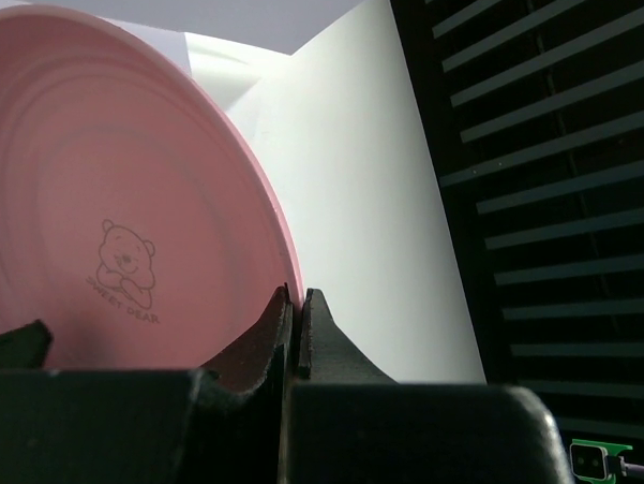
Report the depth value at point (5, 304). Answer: About 189mm.
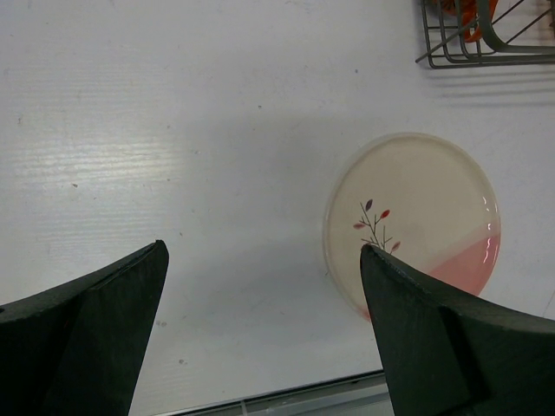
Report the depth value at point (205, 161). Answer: About 319mm.
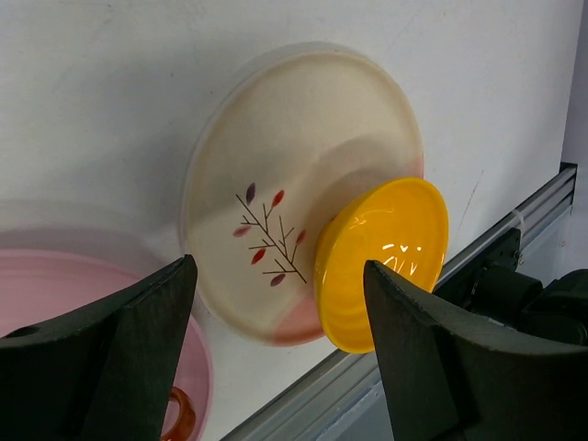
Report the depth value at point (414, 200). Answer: About 251mm.
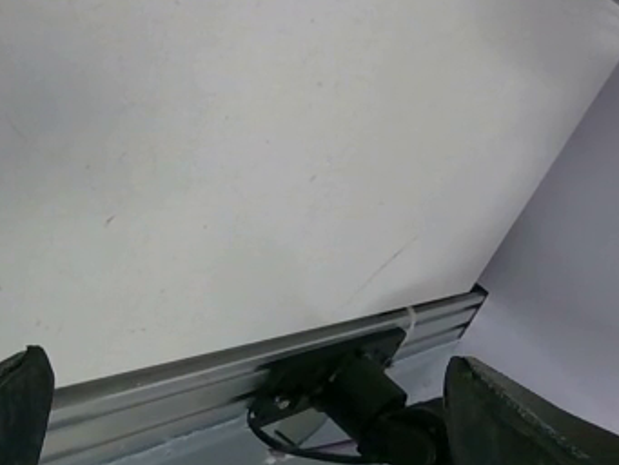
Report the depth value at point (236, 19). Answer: About 322mm.
